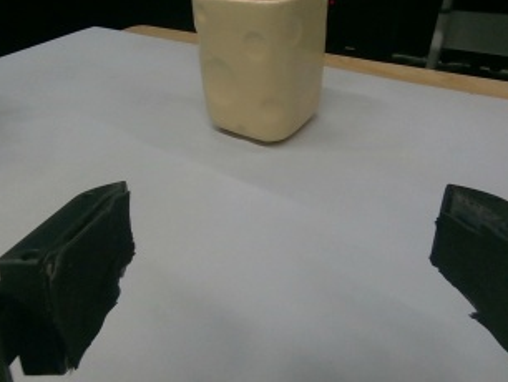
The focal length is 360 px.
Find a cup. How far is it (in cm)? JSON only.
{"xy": [261, 37], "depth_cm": 24.0}
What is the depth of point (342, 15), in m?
1.82
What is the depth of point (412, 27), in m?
1.57
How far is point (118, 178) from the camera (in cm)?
27.5
